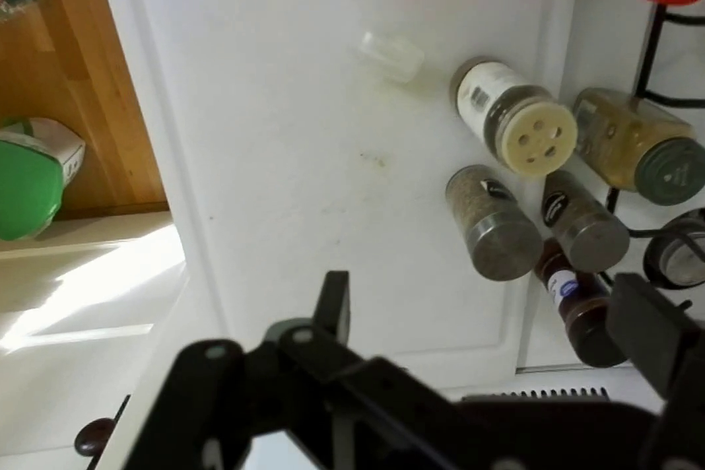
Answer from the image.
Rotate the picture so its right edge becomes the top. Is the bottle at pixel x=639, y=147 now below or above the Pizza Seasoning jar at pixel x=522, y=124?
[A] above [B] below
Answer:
[A] above
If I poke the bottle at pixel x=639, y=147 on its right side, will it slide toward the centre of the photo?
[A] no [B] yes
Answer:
[B] yes
